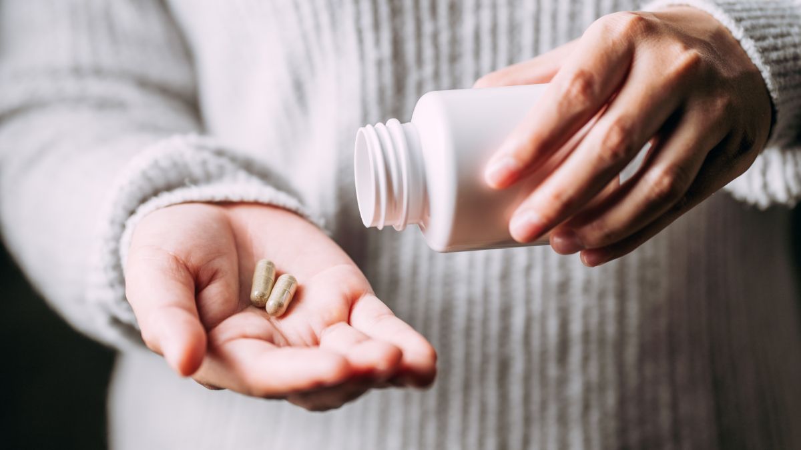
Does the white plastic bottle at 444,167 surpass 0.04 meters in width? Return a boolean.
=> true
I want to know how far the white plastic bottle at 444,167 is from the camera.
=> 0.317 meters
